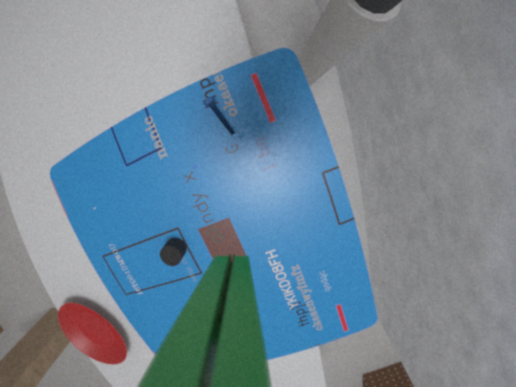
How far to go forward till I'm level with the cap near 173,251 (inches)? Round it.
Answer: It's 8 in.
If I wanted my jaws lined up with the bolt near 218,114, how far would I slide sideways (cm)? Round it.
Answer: My estimate is 4 cm left.
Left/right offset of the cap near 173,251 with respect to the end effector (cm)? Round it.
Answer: Something like 10 cm left.
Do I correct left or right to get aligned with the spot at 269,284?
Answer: For the spot at 269,284, it's right.
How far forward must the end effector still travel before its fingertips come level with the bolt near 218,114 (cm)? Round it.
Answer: 23 cm ahead.
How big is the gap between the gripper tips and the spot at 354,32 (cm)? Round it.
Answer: 39 cm.
